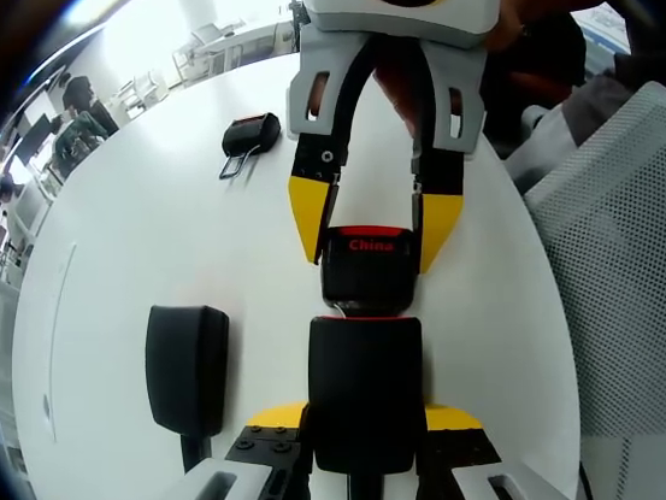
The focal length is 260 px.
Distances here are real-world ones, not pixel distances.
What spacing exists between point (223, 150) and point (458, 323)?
24.3cm

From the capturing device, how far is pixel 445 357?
11.7 cm

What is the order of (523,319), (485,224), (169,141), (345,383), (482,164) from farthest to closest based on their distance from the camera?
(169,141), (482,164), (485,224), (523,319), (345,383)

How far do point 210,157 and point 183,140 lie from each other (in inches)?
3.37

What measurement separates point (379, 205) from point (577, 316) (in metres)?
0.175

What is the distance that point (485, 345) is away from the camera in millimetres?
116

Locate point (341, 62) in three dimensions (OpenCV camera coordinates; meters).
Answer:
(0.001, -0.094, 0.102)

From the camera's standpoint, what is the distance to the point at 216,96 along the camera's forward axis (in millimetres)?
318

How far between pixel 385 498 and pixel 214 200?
0.772 ft

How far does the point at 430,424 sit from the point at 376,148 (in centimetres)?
19.6

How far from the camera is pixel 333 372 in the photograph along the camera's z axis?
9.6 centimetres

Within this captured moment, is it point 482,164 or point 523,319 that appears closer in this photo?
point 523,319

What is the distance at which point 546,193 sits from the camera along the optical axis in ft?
0.513

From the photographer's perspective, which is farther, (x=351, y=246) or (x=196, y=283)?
(x=196, y=283)

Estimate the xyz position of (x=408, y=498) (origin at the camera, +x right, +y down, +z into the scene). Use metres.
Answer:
(0.035, 0.127, 0.080)

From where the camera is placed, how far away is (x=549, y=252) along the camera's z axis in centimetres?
15.2

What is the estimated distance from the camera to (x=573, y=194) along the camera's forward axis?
13.1 centimetres

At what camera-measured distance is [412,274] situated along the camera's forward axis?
125 millimetres

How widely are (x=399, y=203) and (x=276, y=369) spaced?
131mm

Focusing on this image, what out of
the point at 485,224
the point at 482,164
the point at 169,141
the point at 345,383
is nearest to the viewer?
the point at 345,383

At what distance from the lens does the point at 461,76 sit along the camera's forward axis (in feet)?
0.307

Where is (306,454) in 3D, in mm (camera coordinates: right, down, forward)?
(-12, 70, 68)

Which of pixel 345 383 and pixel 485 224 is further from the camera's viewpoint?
pixel 485 224
